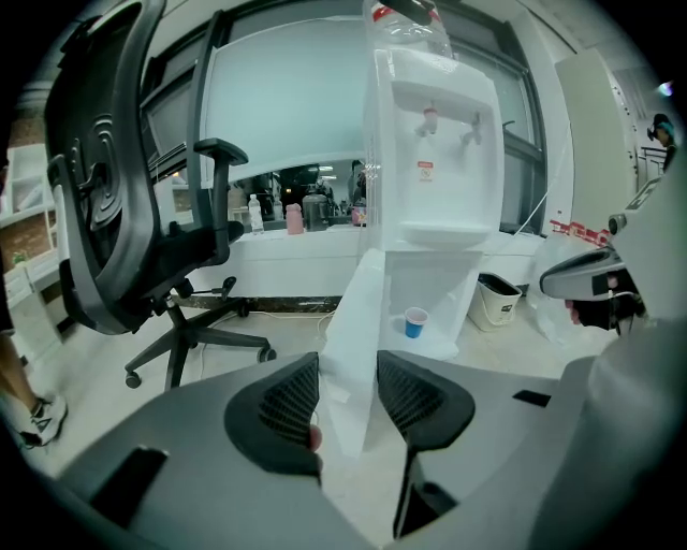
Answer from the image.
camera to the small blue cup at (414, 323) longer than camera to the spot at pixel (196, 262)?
Yep.
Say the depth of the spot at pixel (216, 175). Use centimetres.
32.6 centimetres.
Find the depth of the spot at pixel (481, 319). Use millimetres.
550 millimetres.
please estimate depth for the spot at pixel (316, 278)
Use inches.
27.8 inches.
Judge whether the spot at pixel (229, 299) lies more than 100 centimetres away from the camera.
Nope.
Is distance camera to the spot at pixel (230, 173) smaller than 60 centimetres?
Nope.
